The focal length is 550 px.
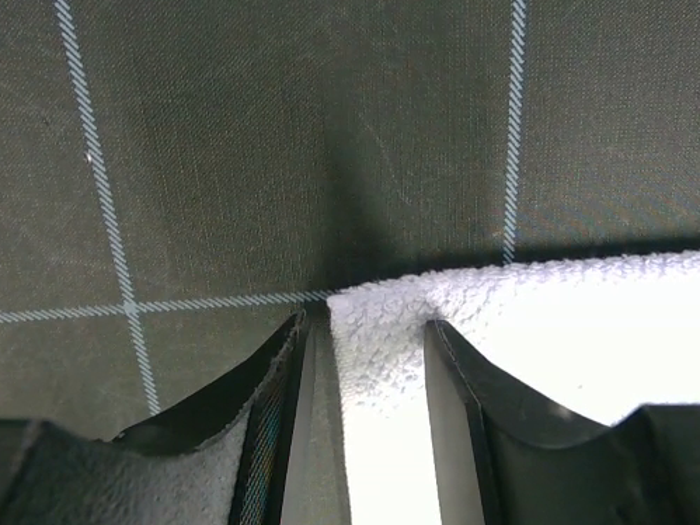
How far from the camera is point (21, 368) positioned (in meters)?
0.160

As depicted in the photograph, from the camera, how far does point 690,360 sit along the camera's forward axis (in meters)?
0.156

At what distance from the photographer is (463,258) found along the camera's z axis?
15.0 cm

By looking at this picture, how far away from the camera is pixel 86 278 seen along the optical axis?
0.150 meters

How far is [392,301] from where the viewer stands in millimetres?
150

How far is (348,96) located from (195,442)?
0.092m

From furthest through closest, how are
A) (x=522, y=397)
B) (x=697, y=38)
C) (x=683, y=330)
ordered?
(x=683, y=330), (x=697, y=38), (x=522, y=397)

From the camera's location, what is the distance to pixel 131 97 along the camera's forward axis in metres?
0.133

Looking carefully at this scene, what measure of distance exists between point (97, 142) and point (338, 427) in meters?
0.104

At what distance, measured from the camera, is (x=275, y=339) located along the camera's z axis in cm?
12.6

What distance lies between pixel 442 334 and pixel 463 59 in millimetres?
66

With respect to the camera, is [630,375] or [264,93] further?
[630,375]

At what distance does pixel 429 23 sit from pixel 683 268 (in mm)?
96

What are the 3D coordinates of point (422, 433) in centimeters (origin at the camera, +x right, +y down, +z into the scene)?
(2.2, 5.1, 16.5)

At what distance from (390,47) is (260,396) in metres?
0.086

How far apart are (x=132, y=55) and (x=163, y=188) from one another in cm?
3.2

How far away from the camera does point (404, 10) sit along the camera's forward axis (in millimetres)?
127

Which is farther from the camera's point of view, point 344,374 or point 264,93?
point 344,374

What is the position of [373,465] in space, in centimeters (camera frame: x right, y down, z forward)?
(0.7, 6.3, 17.0)

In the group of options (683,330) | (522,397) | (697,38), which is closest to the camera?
(522,397)

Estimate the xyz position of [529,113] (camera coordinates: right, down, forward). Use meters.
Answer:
(0.045, -0.037, 0.135)

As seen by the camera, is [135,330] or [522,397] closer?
[522,397]

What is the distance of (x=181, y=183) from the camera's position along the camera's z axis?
0.463ft
